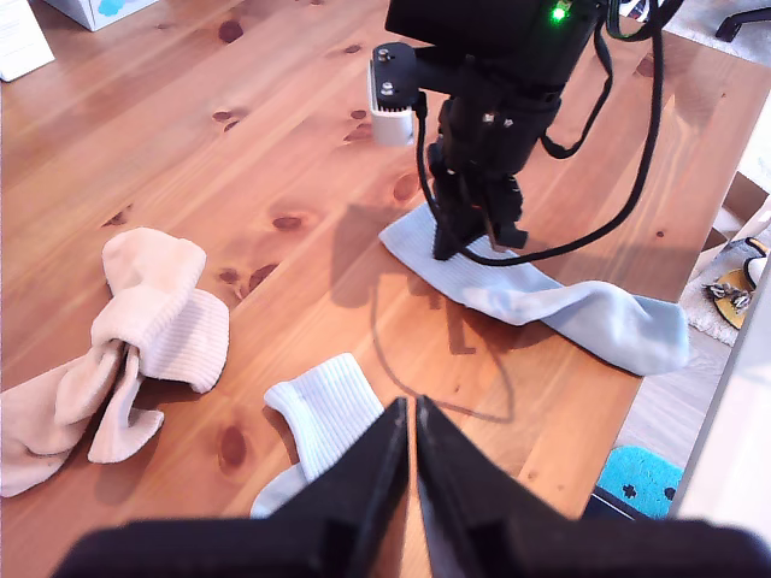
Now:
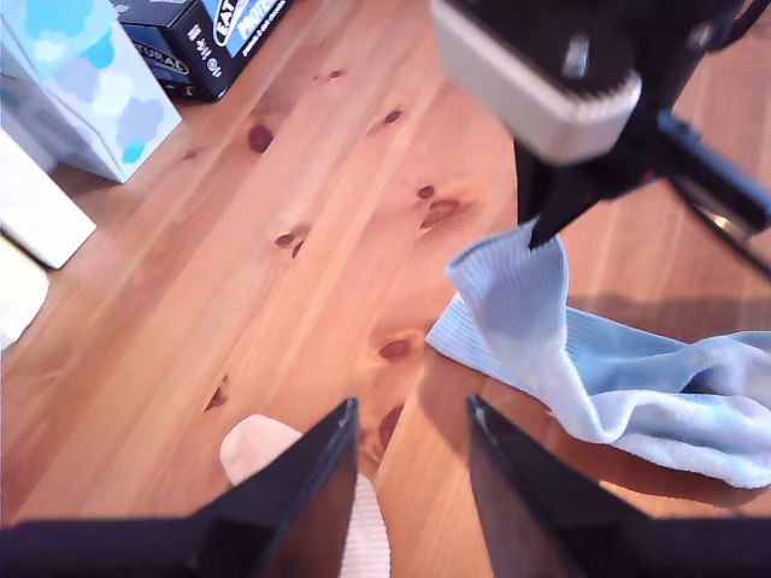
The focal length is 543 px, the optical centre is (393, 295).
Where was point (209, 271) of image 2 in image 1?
[145, 121]
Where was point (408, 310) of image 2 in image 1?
[309, 197]
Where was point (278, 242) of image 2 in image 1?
[216, 116]
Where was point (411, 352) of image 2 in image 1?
[300, 228]
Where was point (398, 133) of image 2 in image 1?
[351, 63]
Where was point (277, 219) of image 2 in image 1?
[221, 98]
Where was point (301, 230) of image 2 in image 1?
[240, 112]
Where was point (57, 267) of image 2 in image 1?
[6, 80]
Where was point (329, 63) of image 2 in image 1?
out of view
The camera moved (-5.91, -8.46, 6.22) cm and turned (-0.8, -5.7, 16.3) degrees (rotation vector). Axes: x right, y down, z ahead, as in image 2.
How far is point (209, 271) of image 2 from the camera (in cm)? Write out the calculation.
Match in image 1: (145, 121)
Lens distortion: small
Without the rotation = (145, 121) rotated by (0.8, 5.7, -16.3) degrees = (169, 187)
Disparity in y = 187 - 271 = -84 px
Pixels from centre = 187 - 295 = -108 px
Depth = (focal length * move down - pixels from centre * move ahead) / disparity = (543 * (-8.46) - (-108) * 6.22) / (-84) = (-4593.78 - (-671.76)) / (-84) = -3922.02 / (-84) = 46.7 cm
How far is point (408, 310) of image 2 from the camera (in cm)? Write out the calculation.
Match in image 1: (309, 197)
Lens distortion: small
Without the rotation = (309, 197) rotated by (0.8, 5.7, -16.3) degrees = (338, 210)
Disparity in y = 210 - 310 = -100 px
Pixels from centre = 210 - 295 = -85 px
Depth = (focal length * move down - pixels from centre * move ahead) / disparity = (543 * (-8.46) - (-85) * 6.22) / (-100) = (-4593.78 - (-528.7)) / (-100) = -4065.08 / (-100) = 40.7 cm
